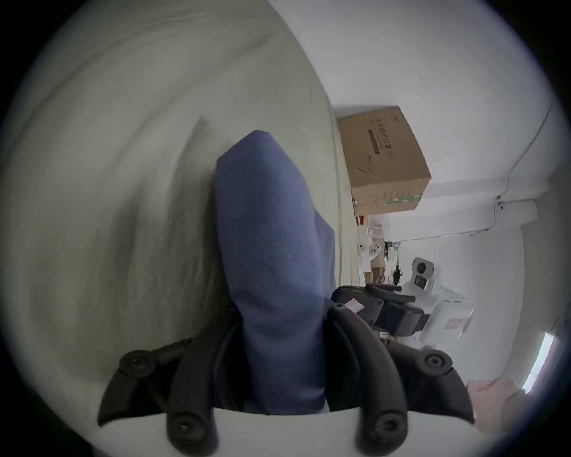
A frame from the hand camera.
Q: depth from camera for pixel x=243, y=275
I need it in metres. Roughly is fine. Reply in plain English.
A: Along the camera's viewing axis, pixel x=243, y=275 is 0.08 metres out.
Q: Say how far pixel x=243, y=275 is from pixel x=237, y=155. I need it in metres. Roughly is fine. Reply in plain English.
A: The actual distance between pixel x=243, y=275 and pixel x=237, y=155 is close to 0.06 metres.
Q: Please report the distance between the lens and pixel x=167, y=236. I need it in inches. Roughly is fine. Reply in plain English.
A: Pixel x=167, y=236 is at a depth of 3 inches.
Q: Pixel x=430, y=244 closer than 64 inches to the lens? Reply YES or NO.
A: NO.
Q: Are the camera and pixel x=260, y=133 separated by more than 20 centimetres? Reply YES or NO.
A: NO.
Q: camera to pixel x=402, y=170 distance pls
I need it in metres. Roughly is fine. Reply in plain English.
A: In this image, the depth of pixel x=402, y=170 is roughly 0.76 metres.
